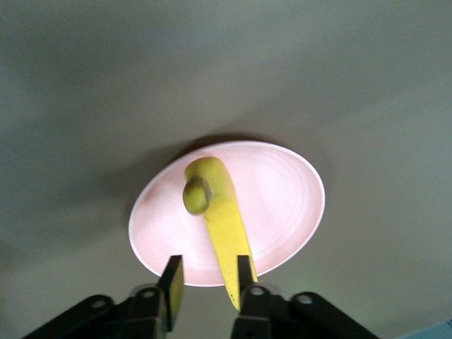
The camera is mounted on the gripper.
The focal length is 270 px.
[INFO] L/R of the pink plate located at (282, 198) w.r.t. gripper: right
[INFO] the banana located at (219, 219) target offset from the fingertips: right by 0 in, up by 0 in and forward by 3 in
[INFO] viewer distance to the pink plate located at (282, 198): 11 in
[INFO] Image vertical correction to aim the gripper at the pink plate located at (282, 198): up
